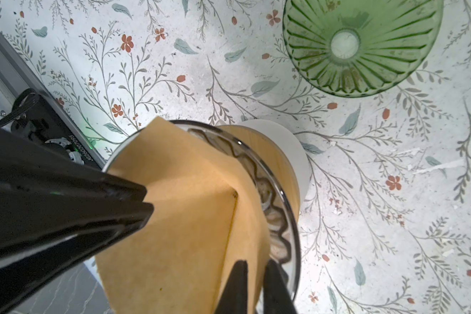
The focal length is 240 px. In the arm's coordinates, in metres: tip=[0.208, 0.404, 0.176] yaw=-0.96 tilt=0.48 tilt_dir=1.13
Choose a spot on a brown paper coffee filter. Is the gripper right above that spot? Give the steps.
Brown paper coffee filter: pixel (164, 272)
Spot straight below the gripper: (293, 179)
Error right in the picture ~ -0.052 m
Error up in the picture ~ -0.016 m
Picture right, in the arm's axes = (cos(yaw), sin(yaw)) = (cos(-0.96), sin(-0.96)) = (0.574, -0.819)
Picture up, in the arm's axes = (-sin(yaw), cos(yaw)) = (0.819, 0.574)
Move = error right * picture right + error up * picture up = -0.052 * (0.574, -0.819) + (-0.016) * (0.819, 0.574) = (-0.043, 0.033) m
Goal = tip + move = (0.208, 0.404) + (-0.043, 0.033) = (0.165, 0.437) m
Length of the move = sqrt((-0.043)**2 + 0.033**2) = 0.054 m
Lined up (within 0.02 m)? 0.054 >= 0.02, so no
